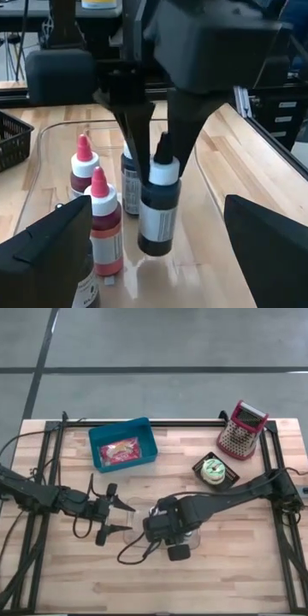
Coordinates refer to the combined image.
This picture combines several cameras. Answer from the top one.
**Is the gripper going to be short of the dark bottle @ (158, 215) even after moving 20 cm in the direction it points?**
no

